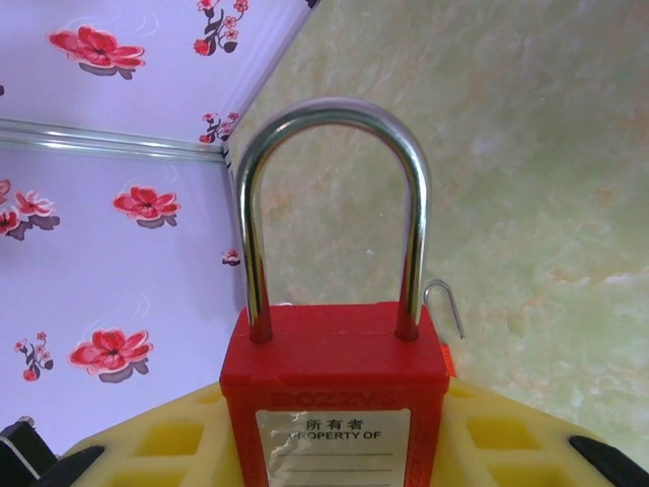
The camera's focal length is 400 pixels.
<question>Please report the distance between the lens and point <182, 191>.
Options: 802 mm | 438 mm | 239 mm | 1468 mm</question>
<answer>802 mm</answer>
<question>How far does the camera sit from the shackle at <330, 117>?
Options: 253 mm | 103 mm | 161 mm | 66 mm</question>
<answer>66 mm</answer>
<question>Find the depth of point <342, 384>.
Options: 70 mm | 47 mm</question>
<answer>70 mm</answer>
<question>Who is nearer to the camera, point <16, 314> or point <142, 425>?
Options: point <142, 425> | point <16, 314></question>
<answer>point <142, 425></answer>
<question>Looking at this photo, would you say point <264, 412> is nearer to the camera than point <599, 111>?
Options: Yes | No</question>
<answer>Yes</answer>
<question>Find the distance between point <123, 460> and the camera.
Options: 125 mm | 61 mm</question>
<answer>61 mm</answer>
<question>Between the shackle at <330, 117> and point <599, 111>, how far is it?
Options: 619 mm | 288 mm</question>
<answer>288 mm</answer>
